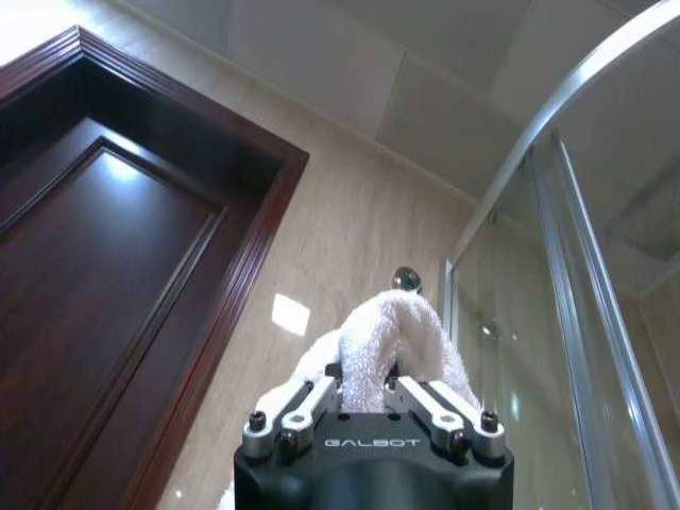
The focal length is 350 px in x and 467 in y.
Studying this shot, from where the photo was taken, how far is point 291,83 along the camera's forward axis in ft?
4.223

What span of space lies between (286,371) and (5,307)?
643mm

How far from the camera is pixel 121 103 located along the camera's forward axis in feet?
3.713

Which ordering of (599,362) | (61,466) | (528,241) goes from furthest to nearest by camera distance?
1. (528,241)
2. (61,466)
3. (599,362)

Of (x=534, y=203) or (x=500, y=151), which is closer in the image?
(x=534, y=203)

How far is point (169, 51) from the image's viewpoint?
1.250m

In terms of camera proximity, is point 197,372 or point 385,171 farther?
point 385,171

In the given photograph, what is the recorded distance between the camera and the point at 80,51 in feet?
3.571

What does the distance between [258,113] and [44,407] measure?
2.872ft

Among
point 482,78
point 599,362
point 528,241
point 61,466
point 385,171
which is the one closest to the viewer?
point 599,362

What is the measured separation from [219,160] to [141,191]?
0.246m

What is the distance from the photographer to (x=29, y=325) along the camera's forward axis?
77.0cm

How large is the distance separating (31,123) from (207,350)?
2.582 ft

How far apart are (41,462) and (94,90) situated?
2.905 ft

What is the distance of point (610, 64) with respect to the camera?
2.324 ft

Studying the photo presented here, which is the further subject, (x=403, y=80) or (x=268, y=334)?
(x=403, y=80)

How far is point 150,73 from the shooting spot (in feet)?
3.683

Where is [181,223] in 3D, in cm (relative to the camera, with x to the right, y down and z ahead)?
(-48.9, -8.4, 103.5)

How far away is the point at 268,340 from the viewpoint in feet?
2.686

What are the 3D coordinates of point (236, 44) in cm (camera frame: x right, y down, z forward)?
(-39.3, -59.7, 126.2)

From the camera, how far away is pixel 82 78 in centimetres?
110.3

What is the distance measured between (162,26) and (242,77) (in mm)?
339

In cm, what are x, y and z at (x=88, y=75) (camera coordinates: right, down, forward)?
(-82.4, -44.8, 110.7)
